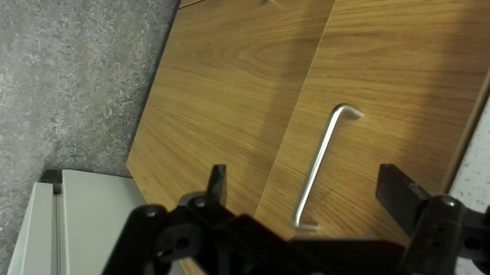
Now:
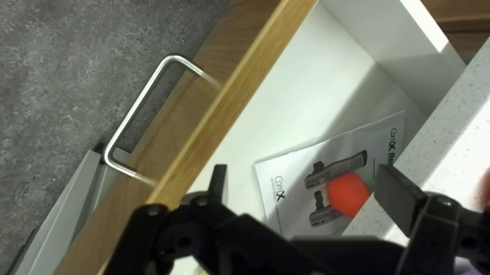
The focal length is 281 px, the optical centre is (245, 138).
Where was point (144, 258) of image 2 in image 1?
on the gripper
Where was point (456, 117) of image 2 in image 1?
out of view
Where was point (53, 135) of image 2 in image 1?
out of view
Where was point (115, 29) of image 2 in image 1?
[20, 29]
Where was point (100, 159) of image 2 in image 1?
[53, 190]
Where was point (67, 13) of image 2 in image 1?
out of view
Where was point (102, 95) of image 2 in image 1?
[30, 114]
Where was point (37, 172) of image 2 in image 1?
out of view
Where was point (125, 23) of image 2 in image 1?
[31, 18]
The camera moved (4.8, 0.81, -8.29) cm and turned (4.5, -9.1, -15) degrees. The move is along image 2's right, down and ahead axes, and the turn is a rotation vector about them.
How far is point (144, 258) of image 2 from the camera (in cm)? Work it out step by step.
Same point in image 1: it moves with the camera, so can't triangulate
Depth by eye ≈ 8.6 cm
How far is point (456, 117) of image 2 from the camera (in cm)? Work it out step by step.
Same point in image 1: out of view, so can't triangulate
Depth by eye ≈ 19.9 cm
